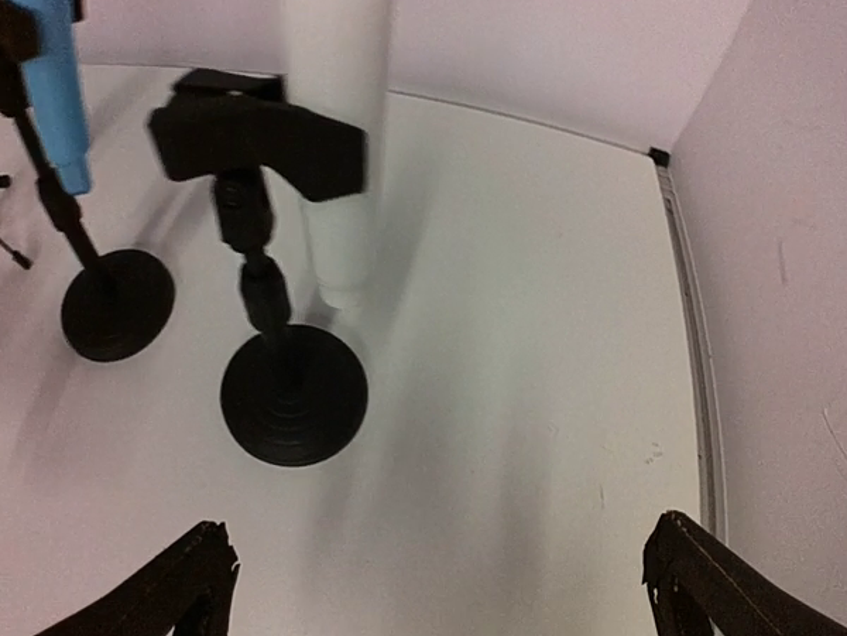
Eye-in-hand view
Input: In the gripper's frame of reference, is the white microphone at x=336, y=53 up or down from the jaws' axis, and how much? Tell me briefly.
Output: I'd say 98 millimetres up.
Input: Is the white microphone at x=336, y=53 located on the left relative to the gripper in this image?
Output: yes
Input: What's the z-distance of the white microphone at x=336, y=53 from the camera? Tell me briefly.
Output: About 118 millimetres.
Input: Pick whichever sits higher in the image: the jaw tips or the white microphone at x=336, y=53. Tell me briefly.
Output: The white microphone at x=336, y=53 is higher in the image.
